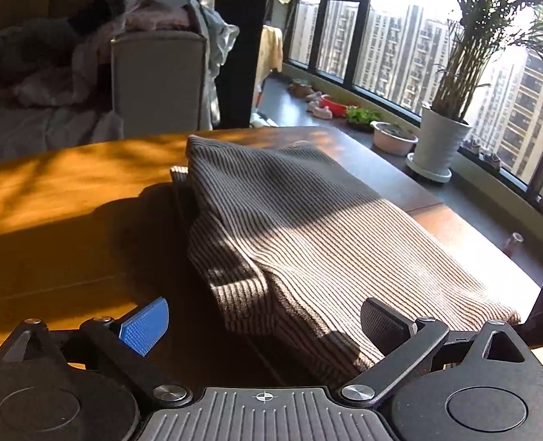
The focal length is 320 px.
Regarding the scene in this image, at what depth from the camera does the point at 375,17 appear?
2352 millimetres

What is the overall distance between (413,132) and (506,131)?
0.745 metres

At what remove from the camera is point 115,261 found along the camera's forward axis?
23.2 centimetres

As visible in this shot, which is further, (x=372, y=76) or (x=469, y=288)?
(x=372, y=76)

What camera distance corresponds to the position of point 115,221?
0.890 ft

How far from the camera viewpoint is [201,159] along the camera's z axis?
271 millimetres

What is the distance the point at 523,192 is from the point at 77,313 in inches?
83.73

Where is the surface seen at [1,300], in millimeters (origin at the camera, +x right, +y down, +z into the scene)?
(-205, 60, 172)

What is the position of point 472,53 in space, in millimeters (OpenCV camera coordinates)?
(1153, -953, 1367)

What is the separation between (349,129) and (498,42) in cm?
132.7

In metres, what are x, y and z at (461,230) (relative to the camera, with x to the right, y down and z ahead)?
(0.243, 0.012, 0.357)

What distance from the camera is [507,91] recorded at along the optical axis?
150.0cm

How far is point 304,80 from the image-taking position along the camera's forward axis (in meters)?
3.322

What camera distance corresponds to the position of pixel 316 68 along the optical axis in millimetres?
3299

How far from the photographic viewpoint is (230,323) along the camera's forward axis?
0.169 metres

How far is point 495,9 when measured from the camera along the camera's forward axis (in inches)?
45.80

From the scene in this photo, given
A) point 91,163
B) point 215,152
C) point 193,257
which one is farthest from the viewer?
point 91,163

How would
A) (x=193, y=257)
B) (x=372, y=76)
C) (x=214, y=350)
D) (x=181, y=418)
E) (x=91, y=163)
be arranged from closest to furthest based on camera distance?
(x=181, y=418) → (x=214, y=350) → (x=193, y=257) → (x=91, y=163) → (x=372, y=76)

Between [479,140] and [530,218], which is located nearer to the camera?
[530,218]

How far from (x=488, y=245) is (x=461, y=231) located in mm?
42

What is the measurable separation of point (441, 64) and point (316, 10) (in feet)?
5.945

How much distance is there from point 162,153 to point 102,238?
175mm
